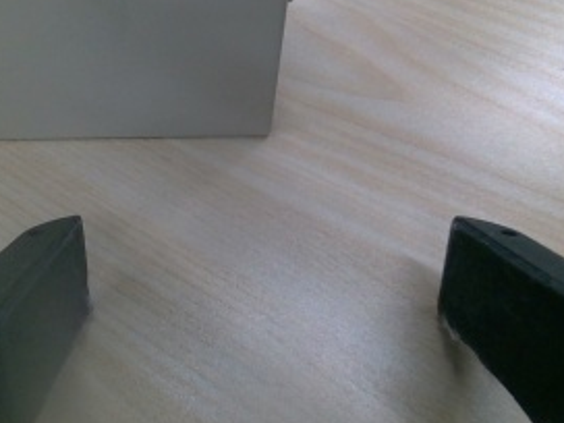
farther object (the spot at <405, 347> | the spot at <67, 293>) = The spot at <405, 347>.
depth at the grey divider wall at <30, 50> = 9.1cm.
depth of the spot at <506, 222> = 12.5cm.
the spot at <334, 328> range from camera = 10.6cm.
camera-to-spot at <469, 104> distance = 14.4cm.
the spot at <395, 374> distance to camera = 10.2cm.
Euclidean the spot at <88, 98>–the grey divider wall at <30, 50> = 2.4cm.
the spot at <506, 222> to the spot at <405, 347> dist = 4.5cm.
